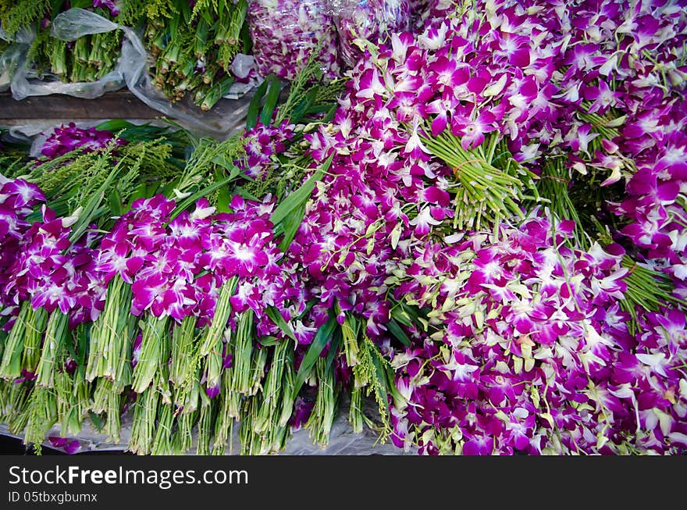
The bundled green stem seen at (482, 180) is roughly 0.105 meters across.
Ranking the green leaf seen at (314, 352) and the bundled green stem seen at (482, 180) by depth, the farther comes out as the green leaf.
